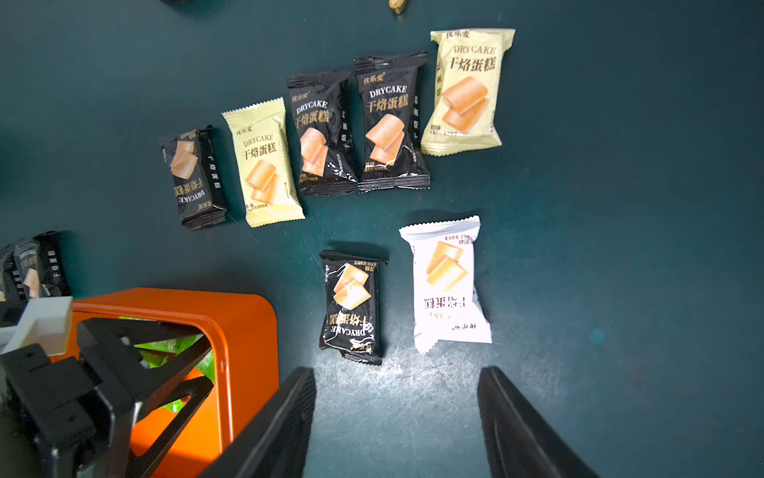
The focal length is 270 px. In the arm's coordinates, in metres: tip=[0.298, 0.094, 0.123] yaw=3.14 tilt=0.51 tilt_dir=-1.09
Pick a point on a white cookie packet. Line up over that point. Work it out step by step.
White cookie packet: at (449, 317)
Going straight down, the gripper lands at: (420, 309)
Gap right in the picture ≈ 0.021 m
Gap up in the picture ≈ -0.003 m
Picture right, in the arm's axes = (cos(yaw), sin(yaw)) = (cos(3.14), sin(3.14)) = (-1.000, 0.002)
Picture up, in the arm's axes = (-sin(yaw), cos(yaw)) = (-0.002, -1.000)
Move = gap right × picture right + gap up × picture up = 0.021 × (-1.000, 0.002) + (-0.003) × (-0.002, -1.000) = (-0.021, 0.003) m
Target = tip + move = (0.298, 0.094) + (-0.021, 0.003) = (0.277, 0.097) m
Distance to move = √((-0.021)² + 0.003²) = 0.021 m
Already lined up (within 0.02 m)? 0.021 ≥ 0.02, so no
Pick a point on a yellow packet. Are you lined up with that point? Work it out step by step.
Yellow packet: at (256, 123)
Going straight down, the gripper lands at: (420, 309)
Gap right in the picture ≈ -0.137 m
Gap up in the picture ≈ 0.136 m
Picture right, in the arm's axes = (cos(yaw), sin(yaw)) = (cos(3.14), sin(3.14)) = (-1.000, 0.002)
Picture up, in the arm's axes = (-sin(yaw), cos(yaw)) = (-0.002, -1.000)
Move = gap right × picture right + gap up × picture up = -0.137 × (-1.000, 0.002) + 0.136 × (-0.002, -1.000) = (0.137, -0.136) m
Target = tip + move = (0.298, 0.094) + (0.137, -0.136) = (0.435, -0.042) m
Distance to move = √(0.137² + (-0.136)²) = 0.193 m
Lined up (within 0.02 m)? 0.193 ≥ 0.02, so no
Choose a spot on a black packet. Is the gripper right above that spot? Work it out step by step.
Black packet: at (388, 75)
Going straight down, the gripper lands at: (420, 309)
Gap right in the picture ≈ -0.023 m
Gap up in the picture ≈ 0.157 m
Picture right, in the arm's axes = (cos(yaw), sin(yaw)) = (cos(3.14), sin(3.14)) = (-1.000, 0.002)
Picture up, in the arm's axes = (-sin(yaw), cos(yaw)) = (-0.002, -1.000)
Move = gap right × picture right + gap up × picture up = -0.023 × (-1.000, 0.002) + 0.157 × (-0.002, -1.000) = (0.023, -0.157) m
Target = tip + move = (0.298, 0.094) + (0.023, -0.157) = (0.321, -0.063) m
Distance to move = √(0.023² + (-0.157)²) = 0.159 m
Lined up (within 0.02 m)? 0.159 ≥ 0.02, so no
